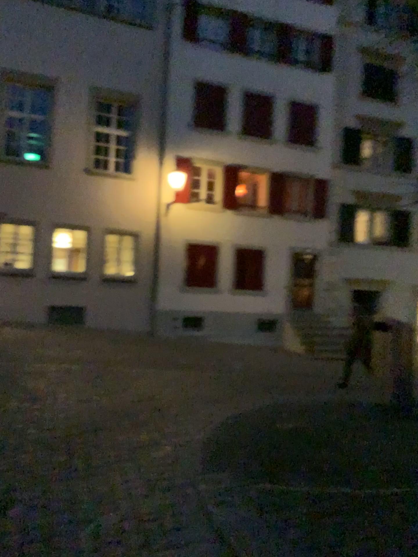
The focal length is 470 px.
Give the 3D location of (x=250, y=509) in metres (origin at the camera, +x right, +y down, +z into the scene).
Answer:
(0.24, 1.35, 2.67)

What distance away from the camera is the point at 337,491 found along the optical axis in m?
3.04

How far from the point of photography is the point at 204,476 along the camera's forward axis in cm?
324

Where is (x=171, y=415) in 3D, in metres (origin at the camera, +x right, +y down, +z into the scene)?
(-0.37, 1.48, 4.85)

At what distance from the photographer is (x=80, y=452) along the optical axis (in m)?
3.64

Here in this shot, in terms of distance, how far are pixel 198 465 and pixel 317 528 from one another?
3.95ft

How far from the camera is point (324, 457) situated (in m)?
3.77

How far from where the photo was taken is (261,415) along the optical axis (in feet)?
15.6

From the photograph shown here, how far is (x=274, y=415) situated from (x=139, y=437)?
1.47 metres

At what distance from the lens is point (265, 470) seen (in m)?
3.37

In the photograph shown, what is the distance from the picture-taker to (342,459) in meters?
3.74

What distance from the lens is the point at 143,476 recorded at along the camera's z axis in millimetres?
3275

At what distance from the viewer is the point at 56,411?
4.59 meters

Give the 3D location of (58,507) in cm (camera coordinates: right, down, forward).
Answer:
(-87, 137, 273)
